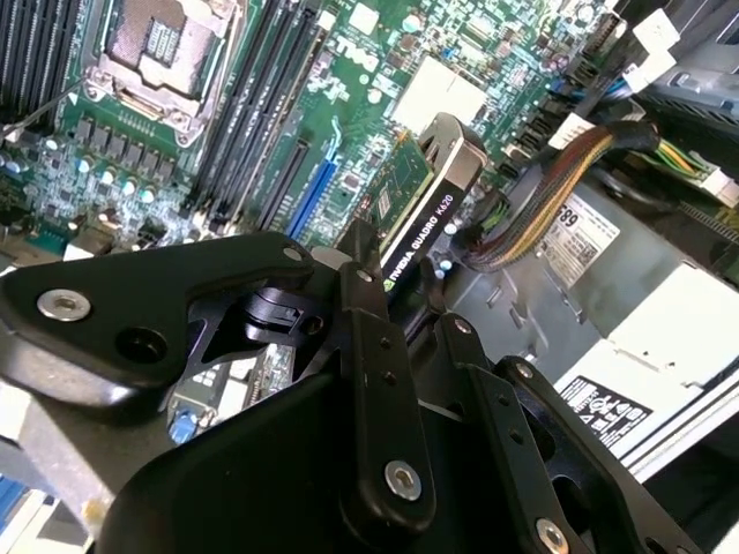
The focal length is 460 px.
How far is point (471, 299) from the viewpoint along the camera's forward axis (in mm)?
309

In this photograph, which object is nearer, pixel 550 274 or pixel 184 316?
pixel 184 316

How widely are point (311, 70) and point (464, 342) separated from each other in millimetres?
215

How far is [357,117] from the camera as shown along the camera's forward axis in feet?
0.936

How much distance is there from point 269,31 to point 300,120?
0.052 meters

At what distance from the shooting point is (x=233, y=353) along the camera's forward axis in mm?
102

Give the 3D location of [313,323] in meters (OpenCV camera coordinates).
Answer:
(-0.013, 0.012, 0.111)

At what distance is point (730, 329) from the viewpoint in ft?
0.649

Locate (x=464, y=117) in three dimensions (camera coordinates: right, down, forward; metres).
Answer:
(0.059, -0.097, 0.279)

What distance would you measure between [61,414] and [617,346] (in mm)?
207

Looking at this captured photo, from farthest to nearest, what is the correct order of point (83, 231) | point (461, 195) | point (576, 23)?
1. point (83, 231)
2. point (576, 23)
3. point (461, 195)

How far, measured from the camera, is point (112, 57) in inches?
10.30

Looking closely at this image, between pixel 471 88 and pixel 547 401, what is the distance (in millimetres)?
218

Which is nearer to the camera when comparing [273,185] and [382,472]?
[382,472]

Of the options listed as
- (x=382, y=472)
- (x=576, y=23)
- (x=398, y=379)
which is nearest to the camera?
(x=382, y=472)

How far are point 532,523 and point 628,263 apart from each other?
174 millimetres

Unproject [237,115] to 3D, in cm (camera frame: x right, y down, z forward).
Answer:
(-8.1, -9.9, 28.2)

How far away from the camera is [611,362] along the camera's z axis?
8.07 inches

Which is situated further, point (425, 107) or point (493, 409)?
point (425, 107)

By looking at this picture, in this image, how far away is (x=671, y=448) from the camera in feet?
0.754

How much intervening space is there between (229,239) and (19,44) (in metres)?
0.260

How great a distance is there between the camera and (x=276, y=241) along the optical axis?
111 mm

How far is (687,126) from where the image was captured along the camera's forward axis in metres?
0.255
